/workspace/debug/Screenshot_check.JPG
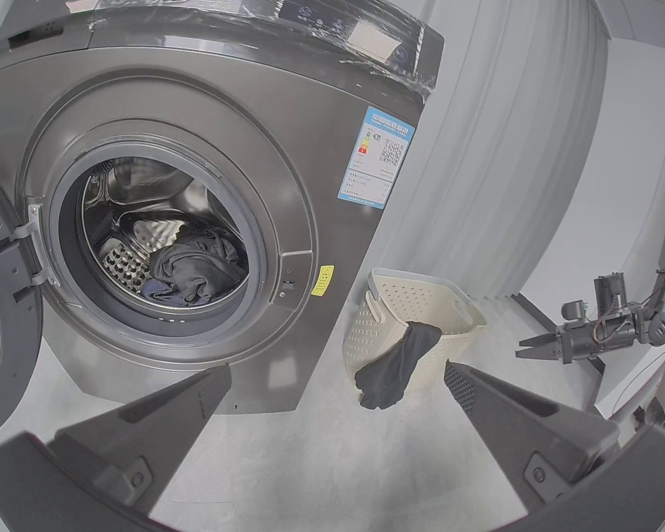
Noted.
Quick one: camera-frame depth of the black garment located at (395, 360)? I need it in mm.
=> 525
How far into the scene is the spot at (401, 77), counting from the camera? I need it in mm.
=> 188
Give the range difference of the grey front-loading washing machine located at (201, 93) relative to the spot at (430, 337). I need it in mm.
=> -355
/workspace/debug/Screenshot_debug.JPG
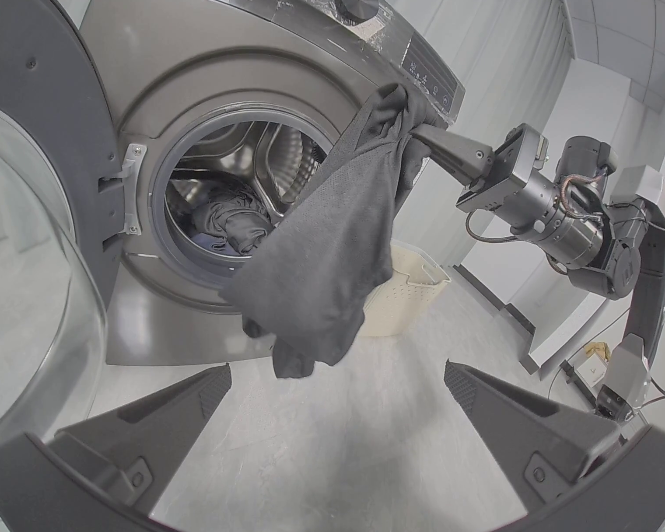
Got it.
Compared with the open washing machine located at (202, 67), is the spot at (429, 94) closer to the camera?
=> No.
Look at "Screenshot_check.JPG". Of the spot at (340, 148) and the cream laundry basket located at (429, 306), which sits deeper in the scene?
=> cream laundry basket located at (429, 306)
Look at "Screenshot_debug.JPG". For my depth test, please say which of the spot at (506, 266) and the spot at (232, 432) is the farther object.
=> spot at (506, 266)
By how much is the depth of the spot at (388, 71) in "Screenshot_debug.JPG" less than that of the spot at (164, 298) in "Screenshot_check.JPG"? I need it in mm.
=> 140
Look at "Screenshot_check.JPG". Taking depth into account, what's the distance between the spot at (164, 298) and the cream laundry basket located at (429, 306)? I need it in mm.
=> 865
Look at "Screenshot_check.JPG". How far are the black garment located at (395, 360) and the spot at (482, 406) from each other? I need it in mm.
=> 505
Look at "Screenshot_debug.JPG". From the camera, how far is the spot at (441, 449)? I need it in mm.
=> 618
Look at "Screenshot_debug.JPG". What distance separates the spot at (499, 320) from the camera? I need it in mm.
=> 1860
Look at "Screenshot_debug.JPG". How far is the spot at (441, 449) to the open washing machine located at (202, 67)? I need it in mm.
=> 1102
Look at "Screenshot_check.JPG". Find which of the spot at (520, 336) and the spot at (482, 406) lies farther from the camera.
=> spot at (520, 336)
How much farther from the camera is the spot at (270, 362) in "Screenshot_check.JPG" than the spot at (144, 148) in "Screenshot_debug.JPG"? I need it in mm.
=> 208
